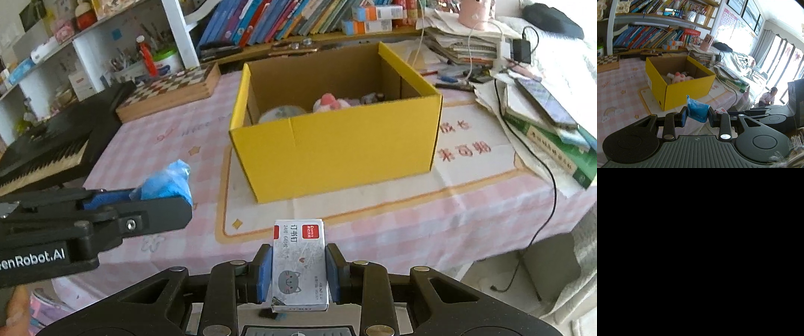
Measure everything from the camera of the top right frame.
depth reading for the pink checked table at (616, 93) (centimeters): 29
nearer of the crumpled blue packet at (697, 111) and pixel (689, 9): crumpled blue packet at (697, 111)
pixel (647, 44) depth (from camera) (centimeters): 67
